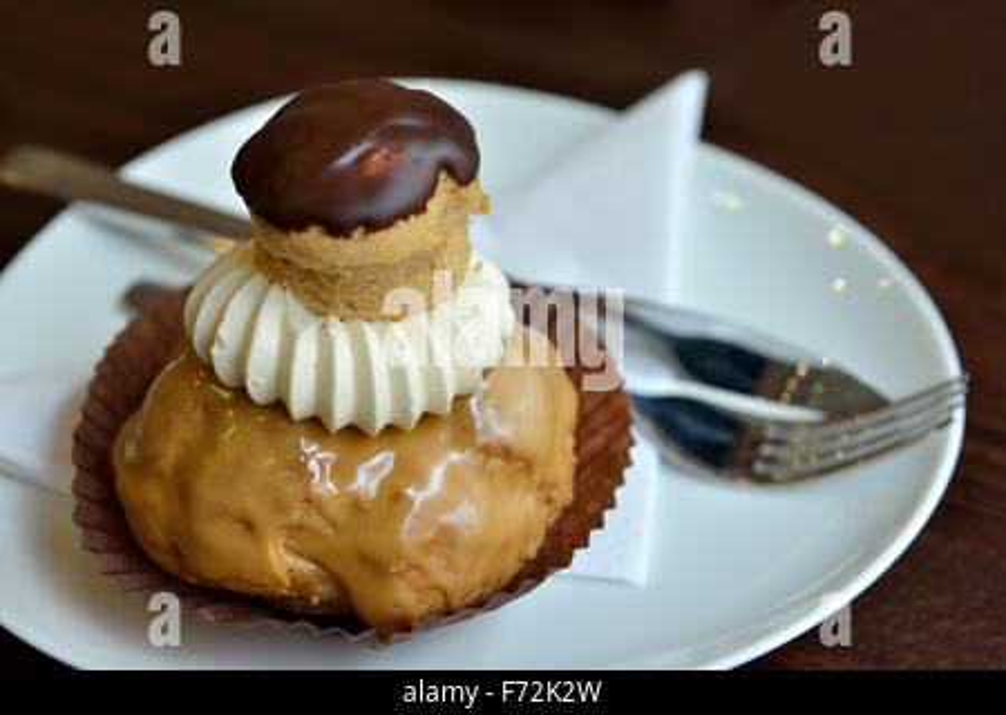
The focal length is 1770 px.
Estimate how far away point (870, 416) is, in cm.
35.2
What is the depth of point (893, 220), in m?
0.437
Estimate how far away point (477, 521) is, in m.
0.304
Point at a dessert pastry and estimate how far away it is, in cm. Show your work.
Position in the image: (354, 380)
Endpoints: (331, 613), (376, 81)
Span in pixels = √((376 − 331)² + (613 − 81)²) = 534 px
Physical span ≈ 9.1 cm
Distance = focal length × physical span ÷ span in pixels = 1770 × 9.1 ÷ 534 = 30.2 cm
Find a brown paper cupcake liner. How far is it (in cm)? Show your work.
Position in the image: (235, 608)
Endpoints: (79, 474), (602, 515)
Span in pixels = √((602 − 79)² + (515 − 474)²) = 525 px
Physical span ≈ 9.9 cm
Distance = focal length × physical span ÷ span in pixels = 1770 × 9.9 ÷ 525 = 33.4 cm
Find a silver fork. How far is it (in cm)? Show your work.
Position in the image: (794, 439)
Endpoints: (660, 443), (951, 421)
Span in pixels = √((951 − 660)² + (443 − 421)²) = 292 px
Physical span ≈ 5.8 cm
Distance = focal length × physical span ÷ span in pixels = 1770 × 5.8 ÷ 292 = 35.2 cm
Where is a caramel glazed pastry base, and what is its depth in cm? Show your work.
Position in the image: (349, 494)
Endpoints: (121, 494), (568, 490)
Span in pixels = √((568 − 121)² + (494 − 490)²) = 447 px
Physical span ≈ 7.7 cm
Distance = focal length × physical span ÷ span in pixels = 1770 × 7.7 ÷ 447 = 30.5 cm
